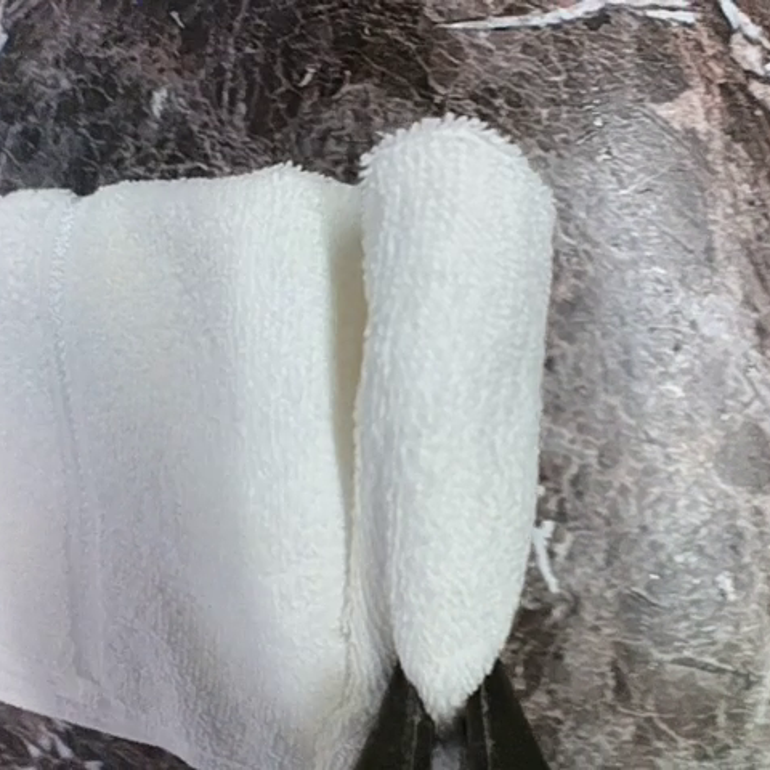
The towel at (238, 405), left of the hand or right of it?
It's left for the towel at (238, 405).

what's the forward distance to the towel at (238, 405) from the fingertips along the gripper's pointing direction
0.019 m ahead.

